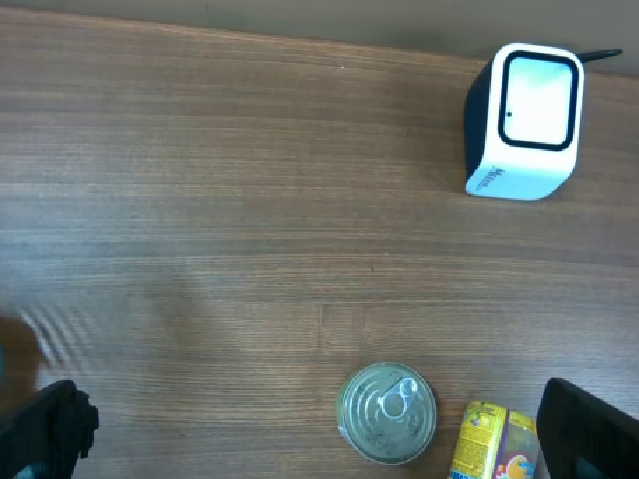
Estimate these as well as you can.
> Does the spot at column 568, row 46 or the spot at column 0, row 386 sit farther from the camera?
Looks like the spot at column 568, row 46.
> From where this photo was taken, how far away is the spot at column 231, row 300? No need to be exact.
The camera is 39cm from the spot at column 231, row 300.
> If I drew a straight line from the spot at column 0, row 386 to the spot at column 568, row 46, how long would it be? No need to be exact.
My estimate is 64cm.
> What depth would a depth sensor at the camera report for the spot at column 304, row 316? No need to be exact.
Looks like 39cm.
